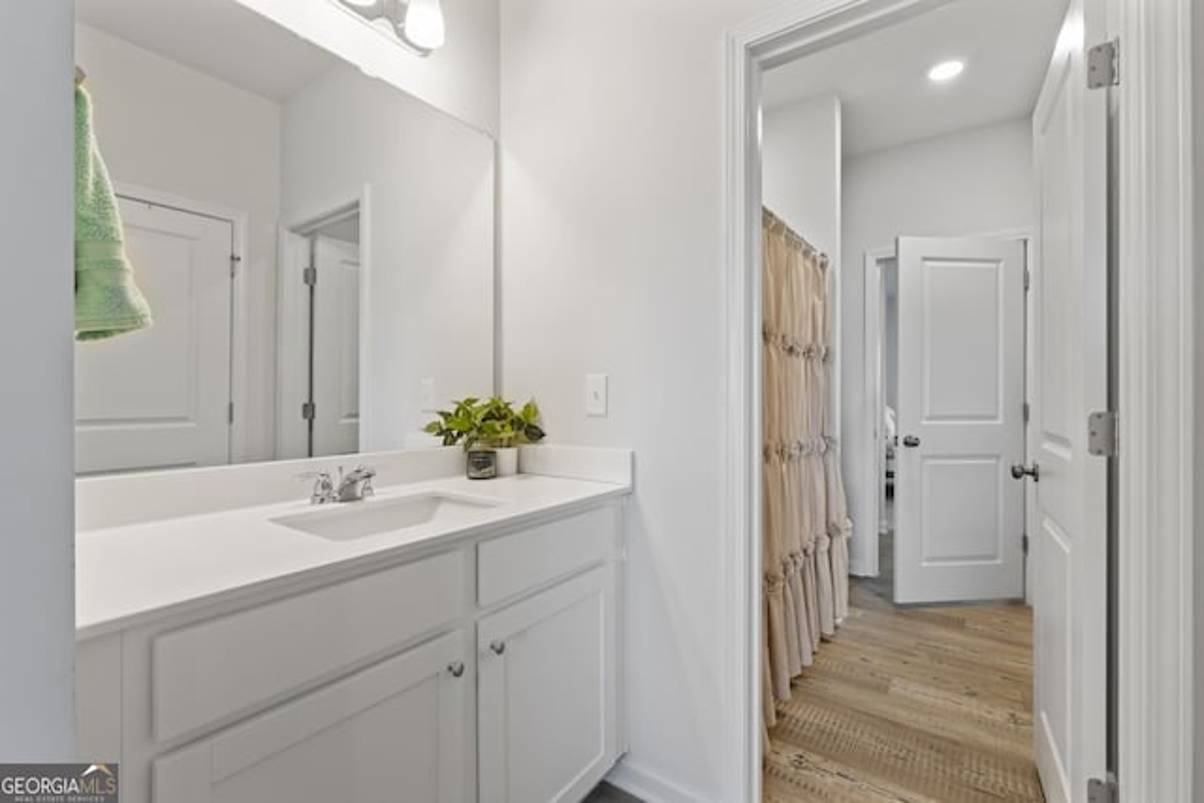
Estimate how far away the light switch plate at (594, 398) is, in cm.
171.6
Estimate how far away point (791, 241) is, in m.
2.132
